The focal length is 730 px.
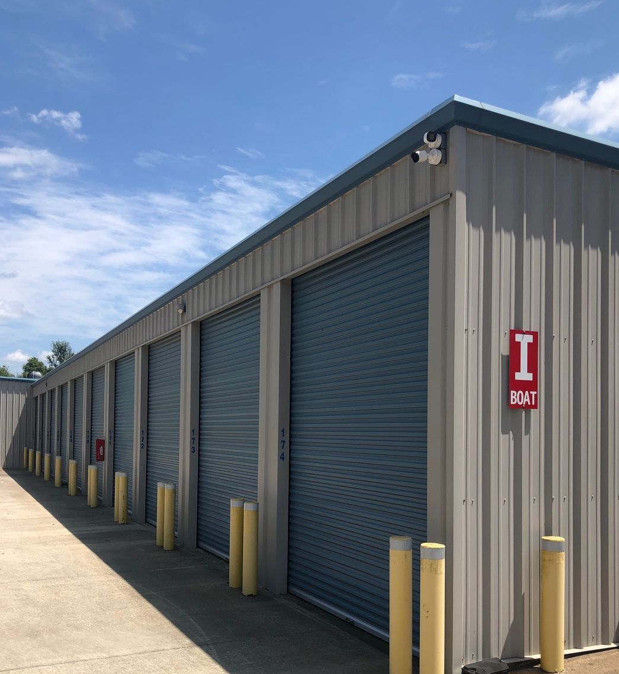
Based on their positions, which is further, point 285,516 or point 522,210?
point 285,516

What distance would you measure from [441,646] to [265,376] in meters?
4.63

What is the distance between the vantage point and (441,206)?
589 centimetres

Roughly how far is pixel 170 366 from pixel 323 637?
8.01m

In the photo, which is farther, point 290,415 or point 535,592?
point 290,415

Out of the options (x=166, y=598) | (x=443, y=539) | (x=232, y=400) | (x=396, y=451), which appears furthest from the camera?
(x=232, y=400)

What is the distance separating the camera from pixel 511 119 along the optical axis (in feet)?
19.4

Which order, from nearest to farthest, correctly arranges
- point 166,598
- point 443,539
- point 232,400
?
point 443,539
point 166,598
point 232,400

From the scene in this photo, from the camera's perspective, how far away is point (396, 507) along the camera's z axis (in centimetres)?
656

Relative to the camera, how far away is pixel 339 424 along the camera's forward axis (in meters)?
7.69

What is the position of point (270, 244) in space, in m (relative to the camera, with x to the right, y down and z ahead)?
(-0.49, -1.16, 9.26)

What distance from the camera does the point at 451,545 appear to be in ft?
17.9

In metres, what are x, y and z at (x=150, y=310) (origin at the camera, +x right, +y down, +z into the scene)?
(-3.24, -0.53, 14.98)

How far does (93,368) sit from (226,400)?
1115 cm

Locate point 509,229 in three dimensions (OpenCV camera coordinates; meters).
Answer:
(1.63, -0.87, 6.02)

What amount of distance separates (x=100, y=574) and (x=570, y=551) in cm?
590

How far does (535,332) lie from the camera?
6.06 metres

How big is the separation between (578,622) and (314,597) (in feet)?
9.54

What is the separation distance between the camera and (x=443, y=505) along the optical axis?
5.62 metres

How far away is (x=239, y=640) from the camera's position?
21.2ft

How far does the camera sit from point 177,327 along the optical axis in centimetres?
1313

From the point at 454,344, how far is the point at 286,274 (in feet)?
11.5

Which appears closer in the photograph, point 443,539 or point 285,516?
point 443,539
